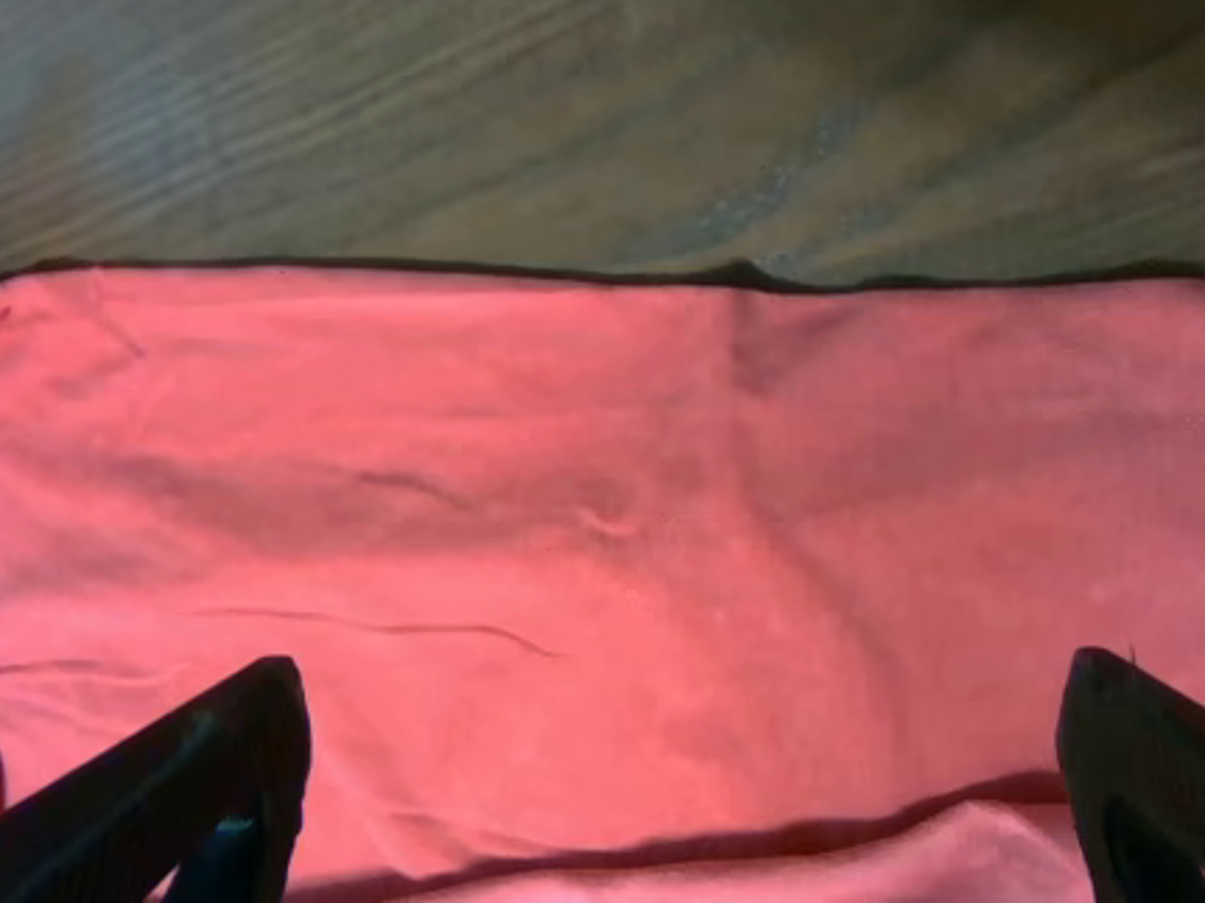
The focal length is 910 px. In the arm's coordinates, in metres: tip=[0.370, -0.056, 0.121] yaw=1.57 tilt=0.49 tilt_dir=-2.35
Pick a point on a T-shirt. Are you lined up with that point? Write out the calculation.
T-shirt: at (680, 552)
Going straight down, the gripper lands at: (876, 497)
Gap right in the picture ≈ -0.051 m
Gap up in the picture ≈ -0.019 m
Picture right, in the arm's axes = (cos(yaw), sin(yaw)) = (cos(1.57), sin(1.57)) = (0.001, 1.000)
Picture up, in the arm's axes = (-sin(yaw), cos(yaw)) = (-1.000, 0.001)
Move = gap right · picture right + gap up · picture up = -0.051 · (0.001, 1.000) + (-0.019) · (-1.000, 0.001) = (0.019, -0.051) m
Target = tip + move = (0.370, -0.056) + (0.019, -0.051) = (0.389, -0.107) m
Length of the move = √(0.019² + (-0.051)²) = 0.054 m
Lined up (within 0.02 m)? 0.054 ≥ 0.02, so no
